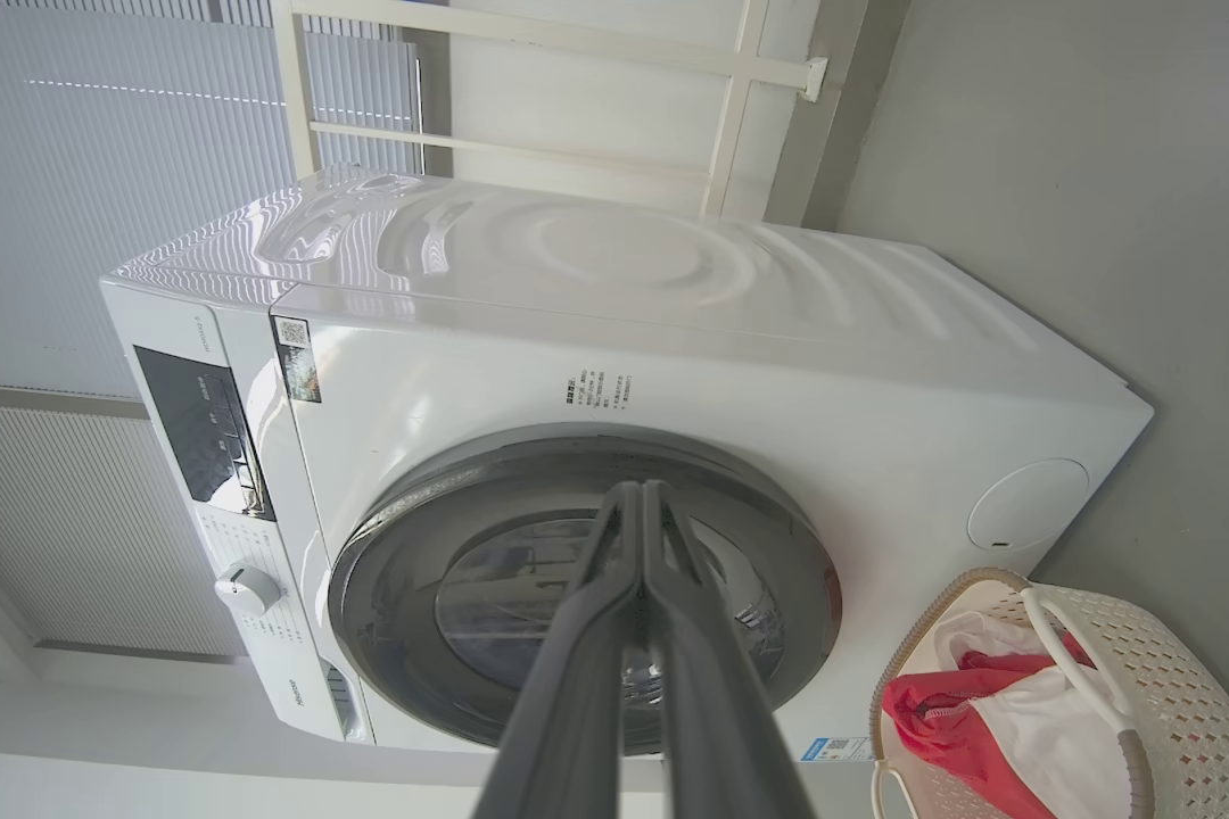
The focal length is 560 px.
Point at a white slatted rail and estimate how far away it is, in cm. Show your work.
Position in the image: (739, 64)
Edges: (287, 107), (744, 107)
Span in the image = 744 - 287 = 457 px
Actual span ≈ 87.1 cm
Distance = focal length × actual span / span in the image = 560 × 87.1 / 457 = 106.7 cm
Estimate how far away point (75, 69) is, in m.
1.053
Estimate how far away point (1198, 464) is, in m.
0.425
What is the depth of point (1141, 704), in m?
0.343
